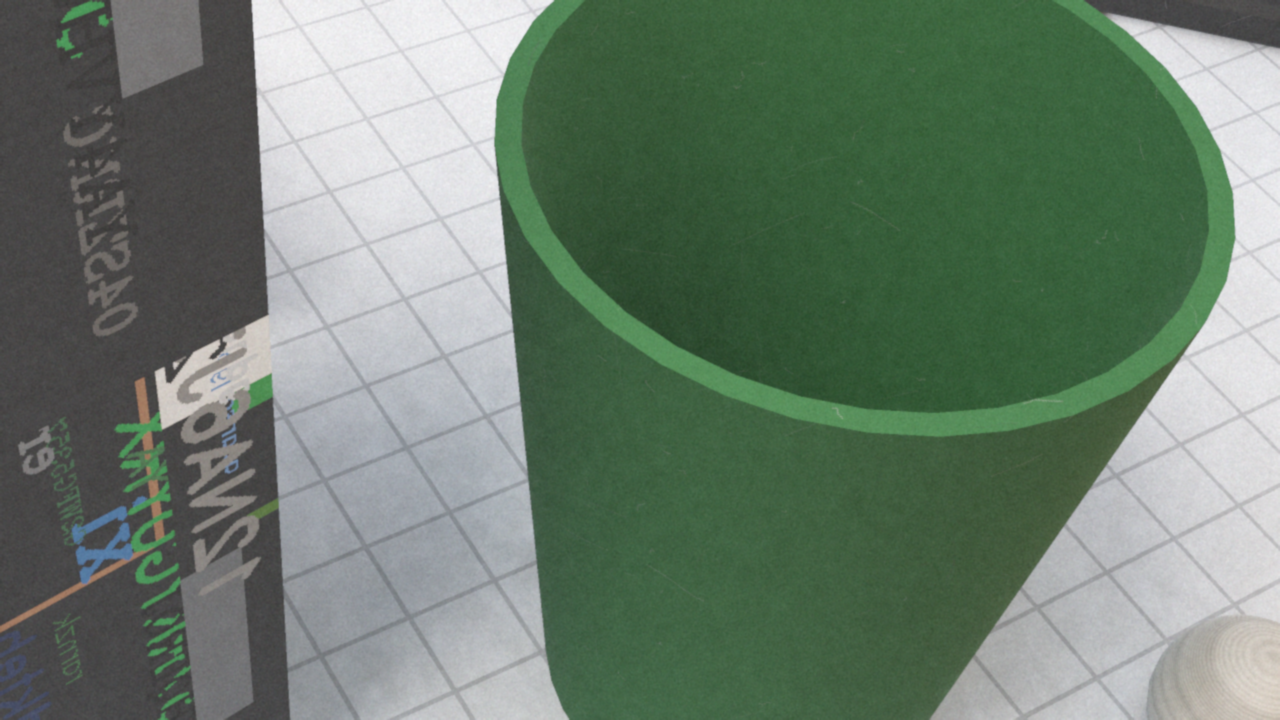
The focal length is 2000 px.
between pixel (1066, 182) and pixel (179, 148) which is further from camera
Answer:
Measured from the camera, the farther of pixel (1066, 182) and pixel (179, 148) is pixel (1066, 182).
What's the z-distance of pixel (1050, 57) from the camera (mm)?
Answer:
Pixel (1050, 57) is at a depth of 250 mm.
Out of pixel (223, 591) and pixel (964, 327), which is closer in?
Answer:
The nearer to the camera, of pixel (223, 591) and pixel (964, 327), is pixel (223, 591).
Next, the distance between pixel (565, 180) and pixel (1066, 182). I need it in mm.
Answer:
The vector from pixel (565, 180) to pixel (1066, 182) has a length of 64 mm.
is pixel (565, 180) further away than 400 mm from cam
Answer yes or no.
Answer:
No
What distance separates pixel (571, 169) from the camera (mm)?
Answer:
Measured from the camera, pixel (571, 169) is 250 mm away.
